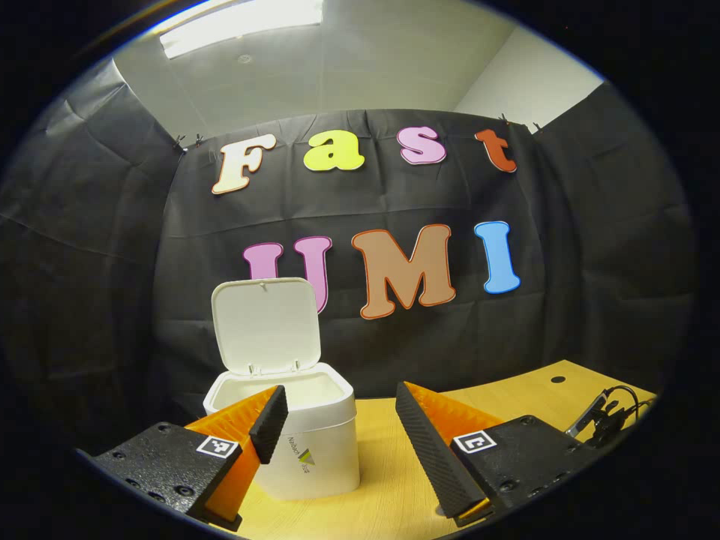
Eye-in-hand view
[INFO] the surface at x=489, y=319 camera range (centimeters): 70
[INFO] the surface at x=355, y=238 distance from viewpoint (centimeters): 74
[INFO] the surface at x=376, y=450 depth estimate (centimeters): 37
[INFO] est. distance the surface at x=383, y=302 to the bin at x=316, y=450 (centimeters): 53
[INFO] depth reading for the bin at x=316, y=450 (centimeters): 23
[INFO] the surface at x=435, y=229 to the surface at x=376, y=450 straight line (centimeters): 73
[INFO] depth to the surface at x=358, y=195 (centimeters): 76
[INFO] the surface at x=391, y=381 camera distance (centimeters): 71
